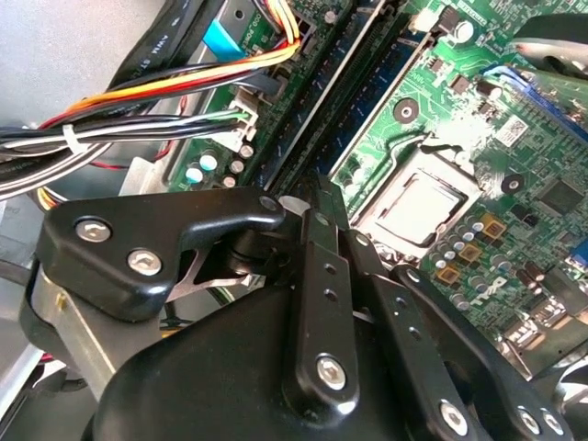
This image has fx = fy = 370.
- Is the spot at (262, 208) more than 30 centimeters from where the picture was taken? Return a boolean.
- False
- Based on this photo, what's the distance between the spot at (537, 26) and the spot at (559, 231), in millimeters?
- 131 millimeters.
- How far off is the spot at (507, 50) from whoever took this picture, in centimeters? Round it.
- 16 centimeters.
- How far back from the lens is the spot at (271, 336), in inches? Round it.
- 3 inches.
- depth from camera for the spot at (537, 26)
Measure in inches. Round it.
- 5 inches.
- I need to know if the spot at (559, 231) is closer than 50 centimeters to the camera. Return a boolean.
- True
